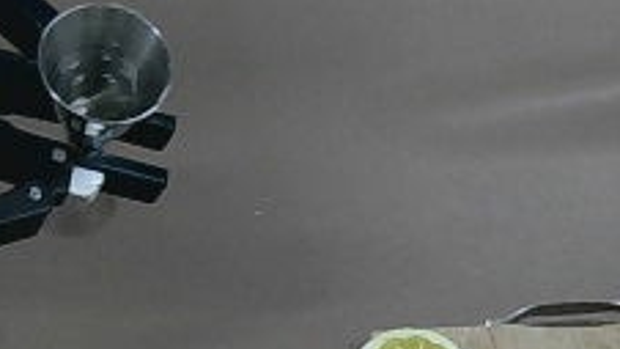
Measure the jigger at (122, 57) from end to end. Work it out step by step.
Physical size ~ 5.2 cm
Edges: (49, 95), (162, 38)
Apparent size = sqrt((162 - 49)**2 + (95 - 38)**2) = 127 px
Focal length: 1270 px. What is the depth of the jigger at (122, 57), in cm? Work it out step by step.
Distance = focal length * physical size / apparent size = 1270 * 5.2 / 127 = 52.0 cm
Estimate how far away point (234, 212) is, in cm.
74.2
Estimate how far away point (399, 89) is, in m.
0.833
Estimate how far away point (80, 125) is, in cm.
50.9
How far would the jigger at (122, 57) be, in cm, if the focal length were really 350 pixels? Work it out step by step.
Distance = focal length * physical size / apparent size = 350 * 5.2 / 127 = 14.3 cm
